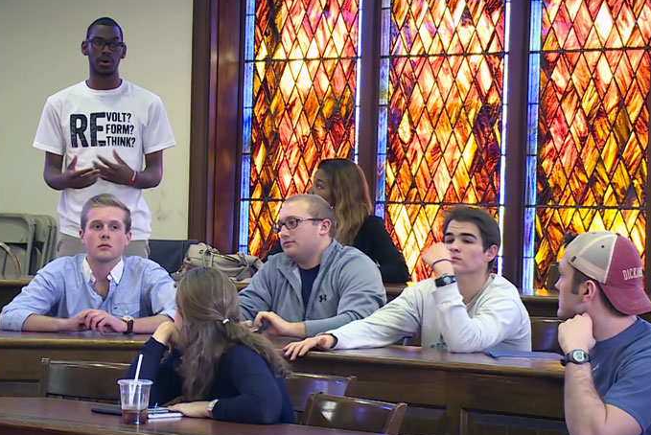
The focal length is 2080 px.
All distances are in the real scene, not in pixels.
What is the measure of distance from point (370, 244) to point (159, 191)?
3743 mm

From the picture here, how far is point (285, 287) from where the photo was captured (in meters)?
7.74

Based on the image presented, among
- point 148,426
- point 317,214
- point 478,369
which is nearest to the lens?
point 148,426

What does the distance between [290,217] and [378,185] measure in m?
5.18

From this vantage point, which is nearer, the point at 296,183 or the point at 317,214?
the point at 317,214

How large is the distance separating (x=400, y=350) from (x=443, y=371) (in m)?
0.61

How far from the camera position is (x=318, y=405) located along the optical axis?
495cm

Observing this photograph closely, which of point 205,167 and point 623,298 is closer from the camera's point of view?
point 623,298

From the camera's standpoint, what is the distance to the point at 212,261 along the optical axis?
10.9 metres

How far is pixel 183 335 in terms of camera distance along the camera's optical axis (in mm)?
5358

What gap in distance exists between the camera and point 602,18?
38.9 feet

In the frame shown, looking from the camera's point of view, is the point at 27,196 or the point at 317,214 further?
the point at 27,196

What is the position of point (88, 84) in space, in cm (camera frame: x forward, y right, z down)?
(868, -99, -55)

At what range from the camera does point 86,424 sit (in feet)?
14.5

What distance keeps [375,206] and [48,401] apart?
782 centimetres

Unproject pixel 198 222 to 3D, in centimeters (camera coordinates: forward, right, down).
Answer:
(1297, -79, 3)

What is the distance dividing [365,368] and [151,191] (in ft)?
23.3

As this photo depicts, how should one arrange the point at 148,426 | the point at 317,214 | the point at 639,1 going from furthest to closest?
the point at 639,1
the point at 317,214
the point at 148,426

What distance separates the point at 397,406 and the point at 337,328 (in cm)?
248

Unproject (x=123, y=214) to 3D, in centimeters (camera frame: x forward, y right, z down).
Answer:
(752, -73, -1)

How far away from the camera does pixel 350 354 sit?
6.22 meters

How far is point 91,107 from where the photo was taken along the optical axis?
28.0 ft

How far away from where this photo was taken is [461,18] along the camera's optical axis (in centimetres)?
1237
